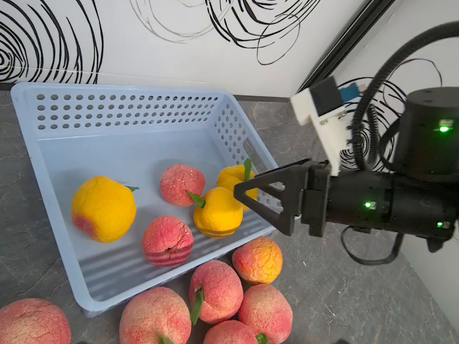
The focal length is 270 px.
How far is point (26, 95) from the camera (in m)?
0.308
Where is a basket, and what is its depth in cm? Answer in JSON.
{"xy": [116, 132], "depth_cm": 43.0}
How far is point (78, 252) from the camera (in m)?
0.321
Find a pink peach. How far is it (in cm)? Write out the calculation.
Location: (167, 239)
Edge pixels: (143, 249), (191, 233)
Size in pixels = √((191 − 143)² + (249 − 233)²) = 51 px
Real size ≈ 6.0 cm
Depth = focal length × real size ÷ size in pixels = 270 × 6.0 ÷ 51 = 31.8 cm
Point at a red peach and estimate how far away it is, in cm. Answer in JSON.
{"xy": [28, 335], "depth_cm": 21.8}
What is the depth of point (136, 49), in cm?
48.7
